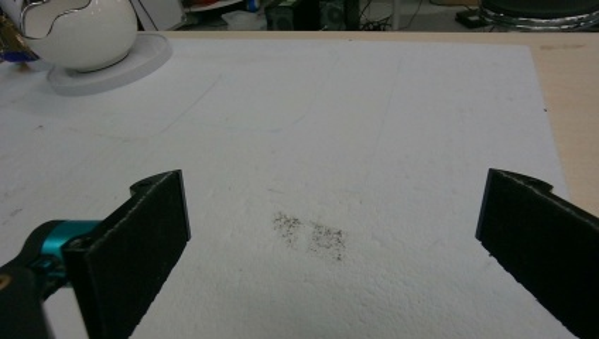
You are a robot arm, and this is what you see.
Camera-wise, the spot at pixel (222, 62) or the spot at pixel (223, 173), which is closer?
spot at pixel (223, 173)
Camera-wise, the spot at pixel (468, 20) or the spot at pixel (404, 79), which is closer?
spot at pixel (404, 79)
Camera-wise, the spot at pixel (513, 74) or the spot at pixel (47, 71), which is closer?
spot at pixel (513, 74)
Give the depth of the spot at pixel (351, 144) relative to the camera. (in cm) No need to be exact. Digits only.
25
